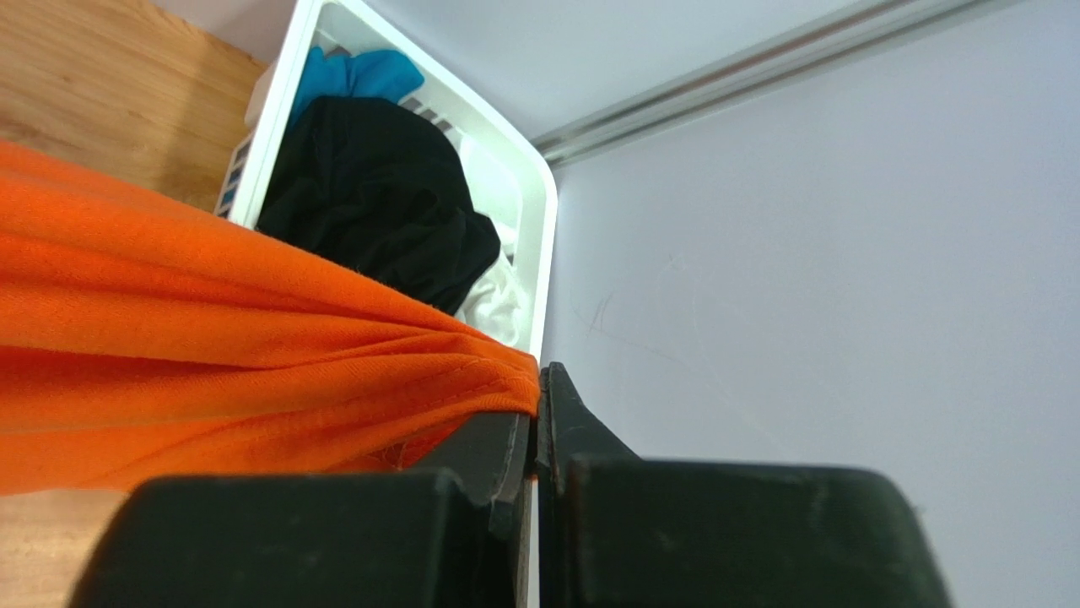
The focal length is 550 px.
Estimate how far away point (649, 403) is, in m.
0.475
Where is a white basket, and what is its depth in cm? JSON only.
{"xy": [508, 174], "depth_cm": 60.2}
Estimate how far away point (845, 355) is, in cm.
37.8
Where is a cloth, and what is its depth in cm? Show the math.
Pixel: (369, 203)
Edge pixels: (281, 147), (499, 243)
Size in the image = sqrt((499 - 281)^2 + (243 - 147)^2) = 238 px
Physical size: about 17.4 cm
Distance from the camera = focal length * physical size / size in the image = 550 * 17.4 / 238 = 40.2 cm
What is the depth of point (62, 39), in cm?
40.7
